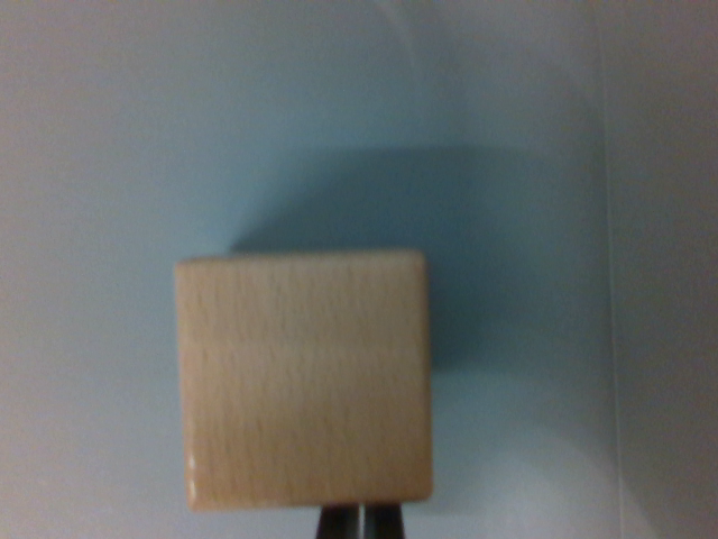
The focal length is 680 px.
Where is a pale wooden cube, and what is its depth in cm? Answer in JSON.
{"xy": [305, 347], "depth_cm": 11.8}
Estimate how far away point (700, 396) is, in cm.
16.2
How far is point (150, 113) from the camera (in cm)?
15.7
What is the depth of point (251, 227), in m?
0.159
